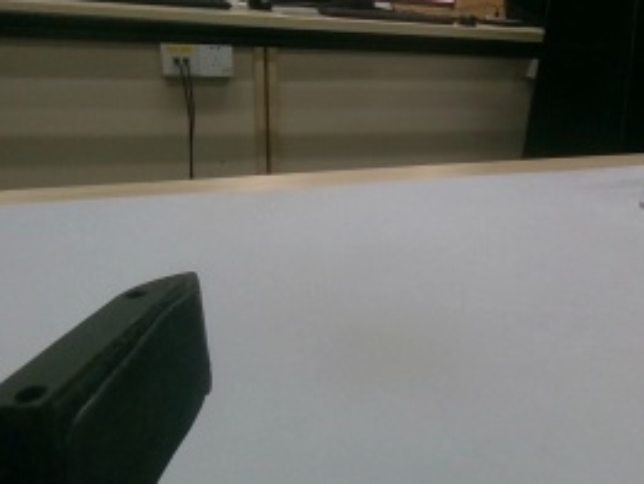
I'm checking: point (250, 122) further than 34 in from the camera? Yes
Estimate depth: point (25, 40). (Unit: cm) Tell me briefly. From where the picture was taken, point (25, 40) is about 130.7 cm away.
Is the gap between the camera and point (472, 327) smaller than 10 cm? No
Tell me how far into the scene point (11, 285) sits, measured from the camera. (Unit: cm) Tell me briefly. Point (11, 285) lies at roughly 32.2 cm from the camera.
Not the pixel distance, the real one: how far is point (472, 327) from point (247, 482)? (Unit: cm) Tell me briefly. The vector from point (472, 327) to point (247, 482) has a length of 14.5 cm.
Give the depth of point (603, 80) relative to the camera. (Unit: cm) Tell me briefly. Along the camera's viewing axis, point (603, 80) is 140.8 cm out.
